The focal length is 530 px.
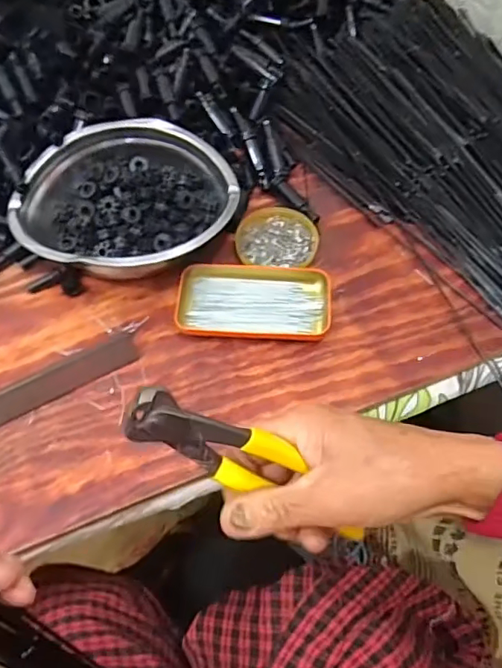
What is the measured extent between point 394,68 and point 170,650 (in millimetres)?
784

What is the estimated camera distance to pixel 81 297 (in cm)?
53.2

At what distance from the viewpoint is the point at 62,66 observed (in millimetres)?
605

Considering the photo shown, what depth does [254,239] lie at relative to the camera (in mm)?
561

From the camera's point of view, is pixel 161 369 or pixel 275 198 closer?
pixel 161 369

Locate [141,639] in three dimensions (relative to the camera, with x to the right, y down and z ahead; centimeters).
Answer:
(-12.9, 35.8, 61.6)

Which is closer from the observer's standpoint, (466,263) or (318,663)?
(318,663)

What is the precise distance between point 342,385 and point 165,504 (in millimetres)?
188

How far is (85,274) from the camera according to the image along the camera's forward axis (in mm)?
545

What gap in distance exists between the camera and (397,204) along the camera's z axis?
0.570 meters

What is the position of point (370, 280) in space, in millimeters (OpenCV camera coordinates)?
(121, -55, 533)

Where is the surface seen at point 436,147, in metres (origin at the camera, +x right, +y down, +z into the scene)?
(0.205, -0.206, 0.582)

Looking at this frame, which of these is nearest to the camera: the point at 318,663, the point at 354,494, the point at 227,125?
the point at 354,494

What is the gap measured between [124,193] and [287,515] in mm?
396

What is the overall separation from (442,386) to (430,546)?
1.438 feet

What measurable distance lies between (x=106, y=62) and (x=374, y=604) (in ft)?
2.211

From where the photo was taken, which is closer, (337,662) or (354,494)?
(354,494)

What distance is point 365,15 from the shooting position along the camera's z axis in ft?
2.315

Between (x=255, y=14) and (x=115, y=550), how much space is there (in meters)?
0.980

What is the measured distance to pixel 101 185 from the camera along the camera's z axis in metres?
0.559

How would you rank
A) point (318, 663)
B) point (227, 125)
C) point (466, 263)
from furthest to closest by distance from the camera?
point (227, 125), point (466, 263), point (318, 663)

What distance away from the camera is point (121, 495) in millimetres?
439

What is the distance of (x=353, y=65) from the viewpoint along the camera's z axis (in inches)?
25.92
